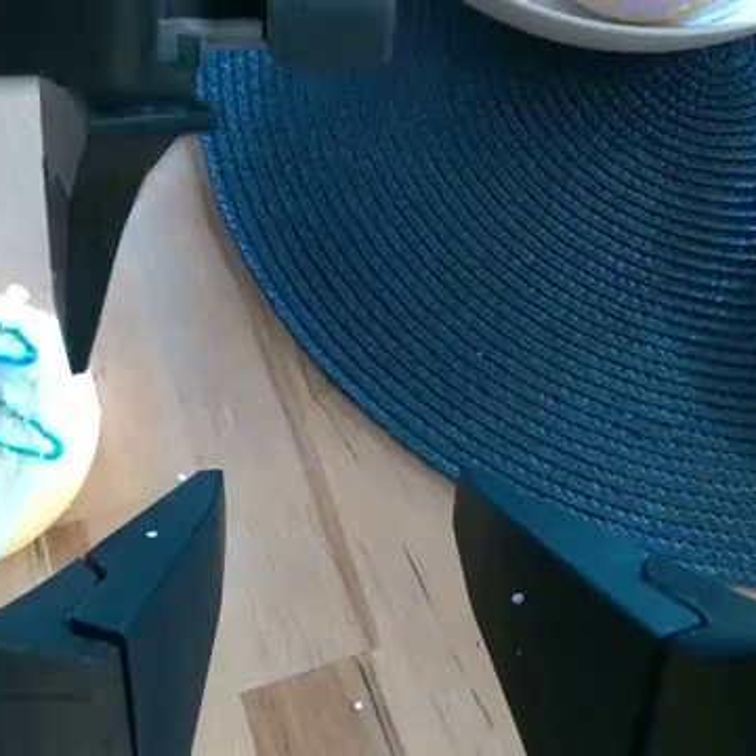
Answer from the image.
- How far is the donut near (34, 467) from where the fingertips are?
- The donut near (34, 467) is 11.5 cm away.
